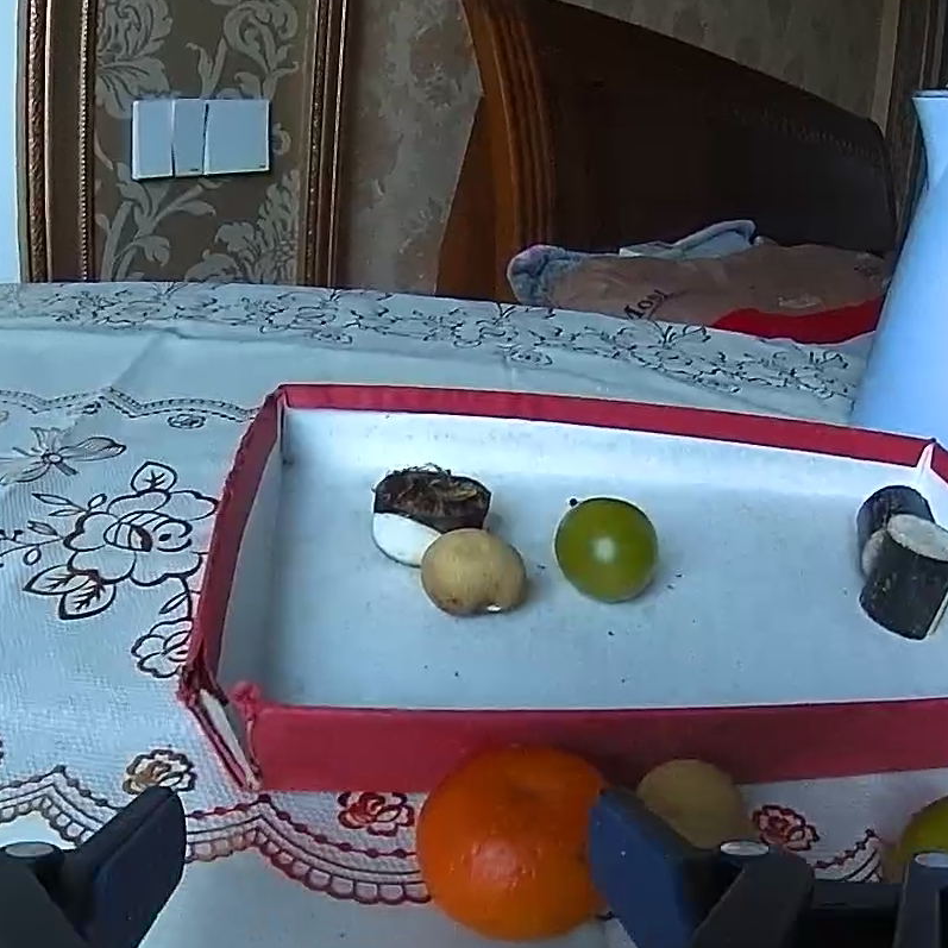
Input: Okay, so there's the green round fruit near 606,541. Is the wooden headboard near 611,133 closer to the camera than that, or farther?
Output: farther
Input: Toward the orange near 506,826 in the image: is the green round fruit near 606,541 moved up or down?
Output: down
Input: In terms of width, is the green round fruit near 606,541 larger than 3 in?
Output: no
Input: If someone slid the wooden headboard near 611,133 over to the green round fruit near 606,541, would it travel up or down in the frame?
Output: down
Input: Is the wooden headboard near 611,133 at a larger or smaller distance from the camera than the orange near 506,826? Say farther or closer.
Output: farther
